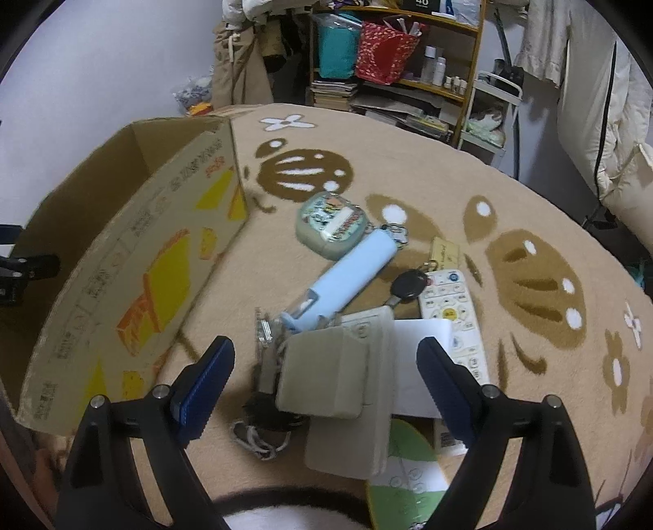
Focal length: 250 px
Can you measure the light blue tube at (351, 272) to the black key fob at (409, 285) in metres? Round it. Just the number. 0.05
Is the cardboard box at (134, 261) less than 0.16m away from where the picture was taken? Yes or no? Yes
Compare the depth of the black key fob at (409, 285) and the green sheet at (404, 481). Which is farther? black key fob
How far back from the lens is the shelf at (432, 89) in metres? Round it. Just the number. 0.73
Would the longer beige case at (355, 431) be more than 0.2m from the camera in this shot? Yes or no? No
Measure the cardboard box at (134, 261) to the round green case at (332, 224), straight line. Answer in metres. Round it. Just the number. 0.15
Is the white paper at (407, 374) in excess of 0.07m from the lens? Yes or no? Yes
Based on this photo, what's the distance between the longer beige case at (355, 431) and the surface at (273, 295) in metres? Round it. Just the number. 0.12
